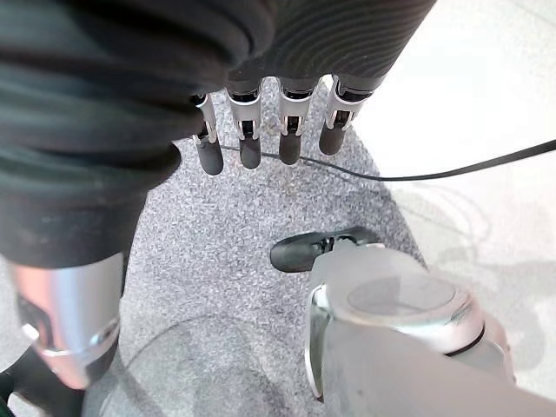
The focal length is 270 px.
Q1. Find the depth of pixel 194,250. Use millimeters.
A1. 611 millimeters.

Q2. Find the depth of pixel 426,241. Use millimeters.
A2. 539 millimeters.

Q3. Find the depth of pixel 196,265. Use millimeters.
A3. 611 millimeters.

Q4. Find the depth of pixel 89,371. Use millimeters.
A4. 71 millimeters.

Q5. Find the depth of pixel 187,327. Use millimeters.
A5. 622 millimeters.

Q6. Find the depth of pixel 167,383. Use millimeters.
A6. 638 millimeters.

